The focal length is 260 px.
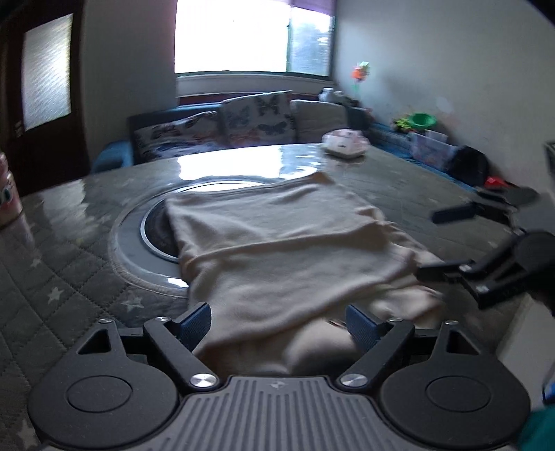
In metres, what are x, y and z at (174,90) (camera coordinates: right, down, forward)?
(-0.809, -1.193, 1.632)

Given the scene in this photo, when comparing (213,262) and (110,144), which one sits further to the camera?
(110,144)

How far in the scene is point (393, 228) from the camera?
299 millimetres

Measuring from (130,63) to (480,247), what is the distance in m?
2.20

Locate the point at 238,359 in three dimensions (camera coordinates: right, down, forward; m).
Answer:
(-0.026, 0.077, 0.156)

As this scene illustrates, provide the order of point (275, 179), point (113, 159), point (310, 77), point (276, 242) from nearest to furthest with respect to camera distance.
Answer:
point (276, 242), point (275, 179), point (113, 159), point (310, 77)

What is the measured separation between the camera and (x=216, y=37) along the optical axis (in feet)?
6.68

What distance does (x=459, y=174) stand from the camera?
5.442 feet

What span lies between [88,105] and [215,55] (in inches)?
59.02

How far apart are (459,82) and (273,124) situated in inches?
68.97

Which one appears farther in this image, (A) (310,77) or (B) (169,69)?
(A) (310,77)

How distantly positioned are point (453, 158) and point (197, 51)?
2.66 meters

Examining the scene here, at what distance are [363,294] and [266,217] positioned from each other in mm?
179

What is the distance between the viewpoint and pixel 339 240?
0.882ft

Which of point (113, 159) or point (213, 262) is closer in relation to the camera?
point (213, 262)

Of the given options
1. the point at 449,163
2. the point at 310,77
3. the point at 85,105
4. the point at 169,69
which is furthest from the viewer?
the point at 310,77

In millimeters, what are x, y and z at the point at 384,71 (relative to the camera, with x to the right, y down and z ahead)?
(1157, -1875, 2168)

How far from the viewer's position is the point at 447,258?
0.917 feet

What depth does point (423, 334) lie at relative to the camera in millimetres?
84

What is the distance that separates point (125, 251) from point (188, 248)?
89 millimetres

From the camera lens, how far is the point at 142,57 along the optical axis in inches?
52.89

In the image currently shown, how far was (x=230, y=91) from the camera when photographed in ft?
7.66

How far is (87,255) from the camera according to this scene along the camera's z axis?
0.828ft
